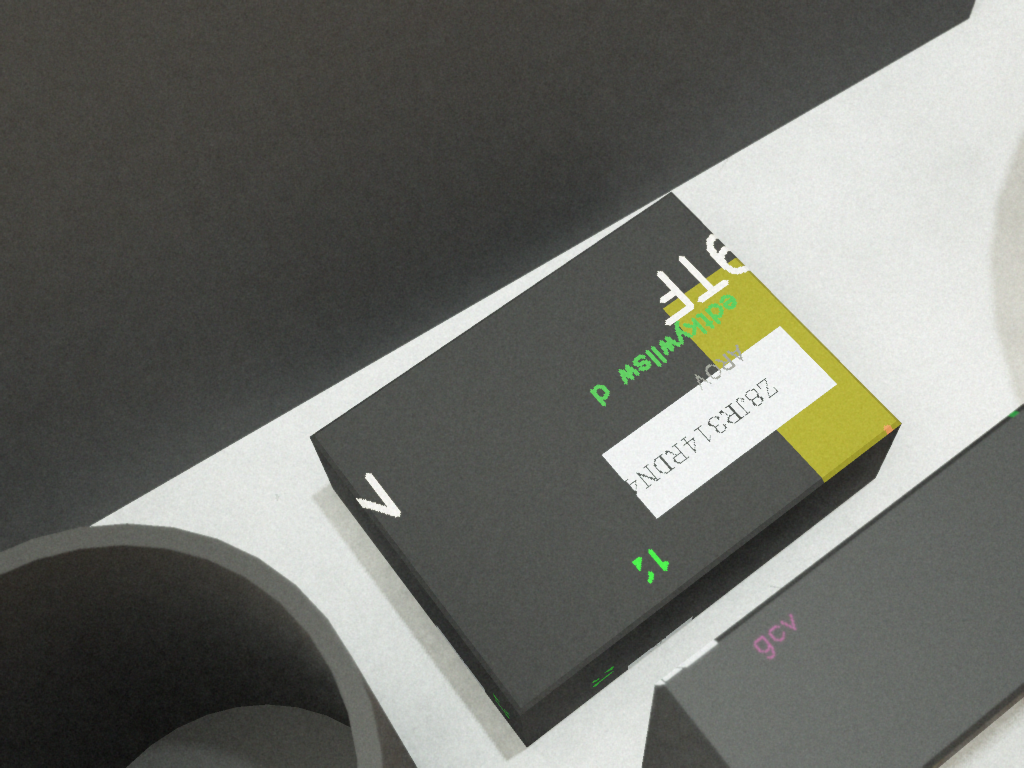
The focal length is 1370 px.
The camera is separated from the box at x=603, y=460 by twenty-five centimetres.
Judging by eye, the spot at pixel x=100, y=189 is twenty centimetres from the camera.
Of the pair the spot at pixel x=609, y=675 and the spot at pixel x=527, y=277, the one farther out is the spot at pixel x=527, y=277.
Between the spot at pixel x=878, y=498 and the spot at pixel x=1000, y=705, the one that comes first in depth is the spot at pixel x=1000, y=705.
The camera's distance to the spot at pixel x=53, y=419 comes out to twenty-four centimetres.
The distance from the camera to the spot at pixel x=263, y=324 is twenty-six centimetres.
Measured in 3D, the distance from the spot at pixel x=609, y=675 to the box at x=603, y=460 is four centimetres.
